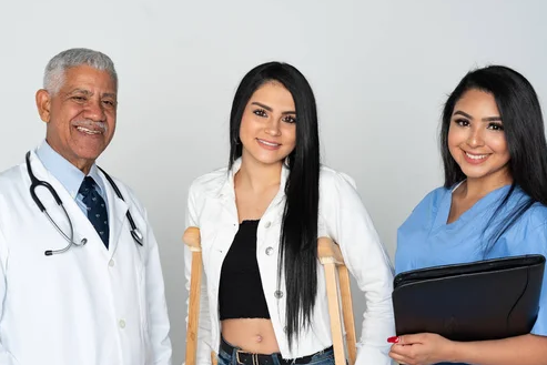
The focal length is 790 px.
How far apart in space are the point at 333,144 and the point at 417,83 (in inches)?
25.9

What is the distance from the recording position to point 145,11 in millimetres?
4836

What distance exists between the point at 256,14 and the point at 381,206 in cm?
145

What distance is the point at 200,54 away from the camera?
16.0 ft

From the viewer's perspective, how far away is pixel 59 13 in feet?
15.5

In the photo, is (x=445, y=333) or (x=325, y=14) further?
(x=325, y=14)

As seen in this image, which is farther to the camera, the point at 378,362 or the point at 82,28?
the point at 82,28

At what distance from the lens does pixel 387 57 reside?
4933mm

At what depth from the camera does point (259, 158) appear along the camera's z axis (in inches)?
123

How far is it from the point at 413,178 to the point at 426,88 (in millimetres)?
573

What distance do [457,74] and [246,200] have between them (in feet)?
7.56

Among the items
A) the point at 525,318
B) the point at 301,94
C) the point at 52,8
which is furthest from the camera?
the point at 52,8

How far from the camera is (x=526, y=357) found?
265cm

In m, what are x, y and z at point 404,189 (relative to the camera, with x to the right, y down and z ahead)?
(0.83, 0.04, 4.98)

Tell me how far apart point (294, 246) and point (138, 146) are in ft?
6.92

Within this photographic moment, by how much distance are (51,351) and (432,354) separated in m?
1.30

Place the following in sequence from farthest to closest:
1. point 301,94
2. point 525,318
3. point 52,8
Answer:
point 52,8, point 301,94, point 525,318

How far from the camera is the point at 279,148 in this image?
10.2 feet

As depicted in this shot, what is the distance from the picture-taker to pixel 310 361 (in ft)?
9.90

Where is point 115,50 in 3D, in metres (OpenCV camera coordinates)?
(-0.97, -0.81, 4.82)

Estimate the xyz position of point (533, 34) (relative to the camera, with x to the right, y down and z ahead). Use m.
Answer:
(1.64, -0.93, 4.99)

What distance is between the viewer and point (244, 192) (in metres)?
3.27
